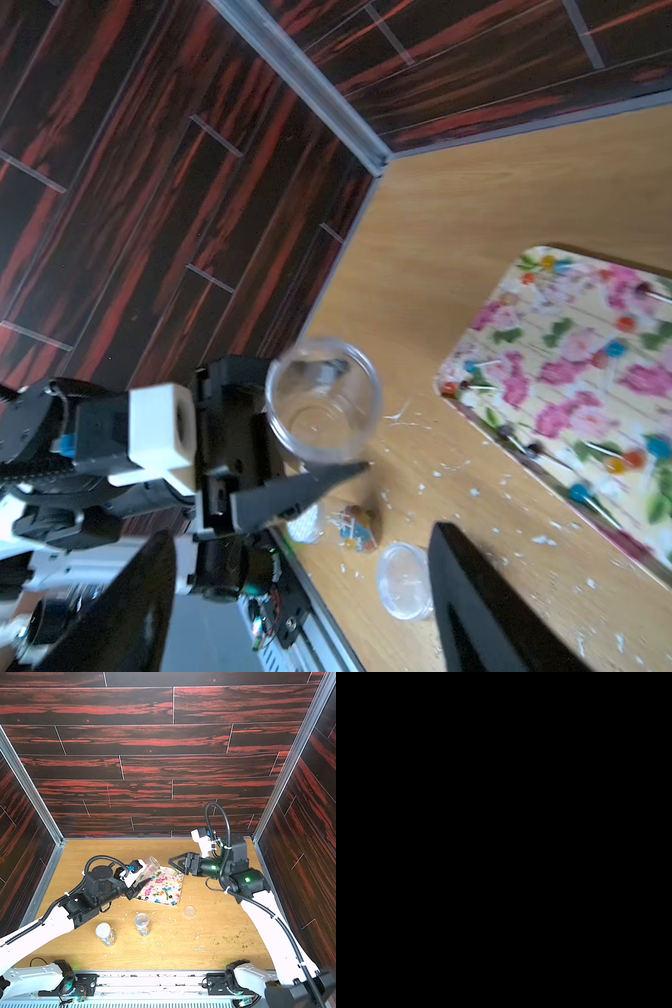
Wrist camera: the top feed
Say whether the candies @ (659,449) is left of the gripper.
No

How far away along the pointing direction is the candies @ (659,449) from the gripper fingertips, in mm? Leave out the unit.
181

